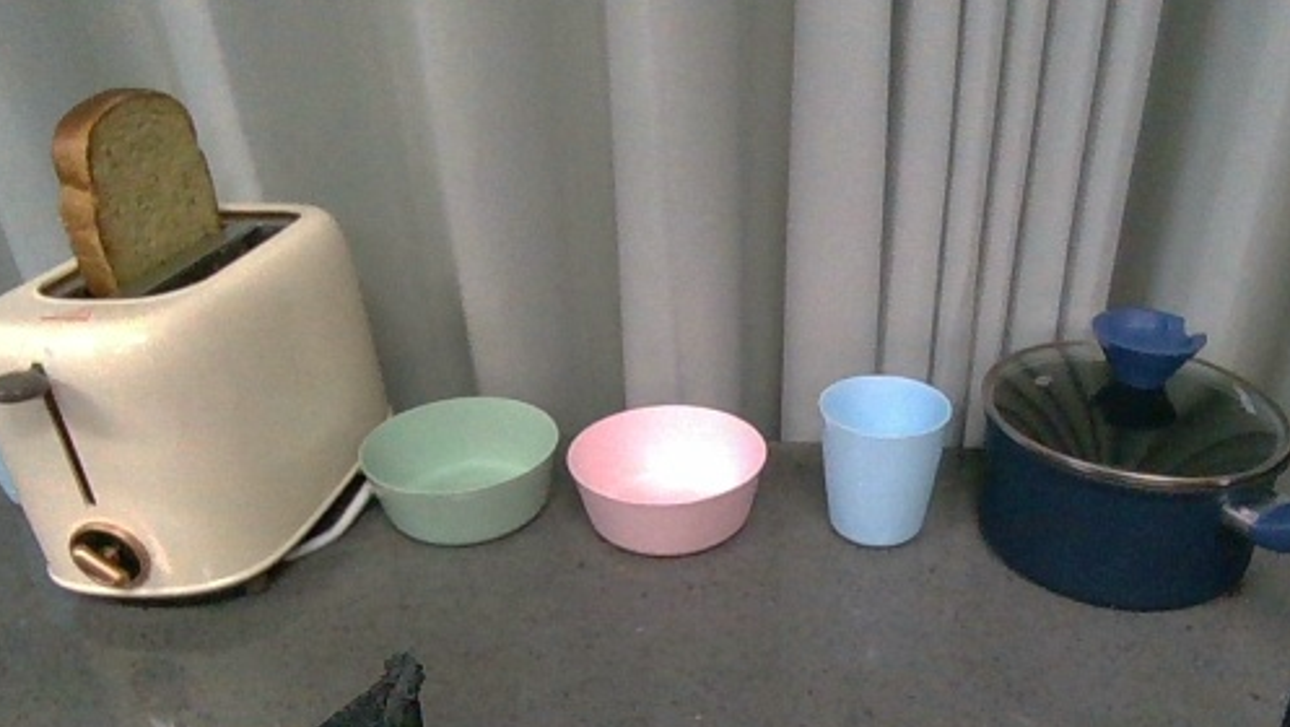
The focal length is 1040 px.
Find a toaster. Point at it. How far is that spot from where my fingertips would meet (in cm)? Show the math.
Where the fingertips would meet: at (839, 707), depth ≈ 10.0 cm
Toaster: at (177, 421), depth ≈ 49.1 cm
Forward = object depth - fingertip depth = 49.1 - 10.0 = 39.1 cm
Right of the fingertips ≈ -28.6 cm
Down from the fingertips ≈ -4.8 cm
Total distance = sqrt(forward^2 + right^2 + down^2) = sqrt(39.1^2 + (-28.6)^2 + (-4.8)^2) = 48.7 cm
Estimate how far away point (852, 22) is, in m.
0.544
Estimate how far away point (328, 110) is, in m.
0.635
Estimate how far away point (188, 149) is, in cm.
57.2
